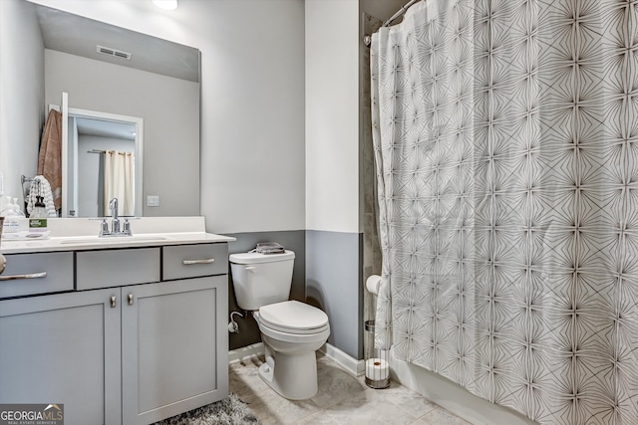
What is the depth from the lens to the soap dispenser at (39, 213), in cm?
160.8
